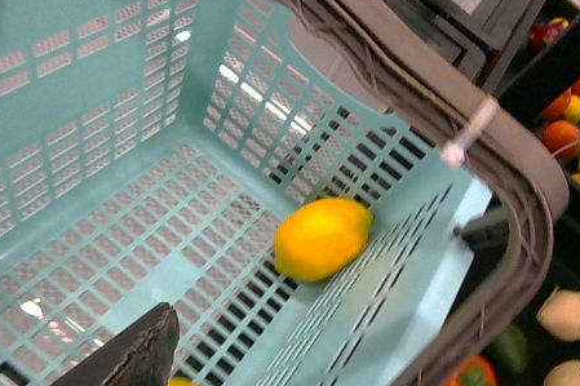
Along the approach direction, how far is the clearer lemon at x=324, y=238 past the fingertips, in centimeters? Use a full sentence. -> Measured along the approach axis, the fingertips are short of the clearer lemon at x=324, y=238 by 28.8 cm.
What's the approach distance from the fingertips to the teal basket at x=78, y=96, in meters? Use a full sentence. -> In the gripper's forward direction, the gap from the tips to the teal basket at x=78, y=96 measures 0.257 m.
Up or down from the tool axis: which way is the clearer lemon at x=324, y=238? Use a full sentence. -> In the gripper's frame, pointing straight at the clearer lemon at x=324, y=238 requires the gripper to move down.
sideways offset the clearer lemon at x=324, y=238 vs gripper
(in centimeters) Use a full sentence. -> The horizontal offset in the image from the tool tip to the clearer lemon at x=324, y=238 is 1.7 cm left.
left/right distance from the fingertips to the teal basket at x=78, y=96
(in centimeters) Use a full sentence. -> Lining my fingers up with the teal basket at x=78, y=96 takes a sideways move of 17.9 cm left.
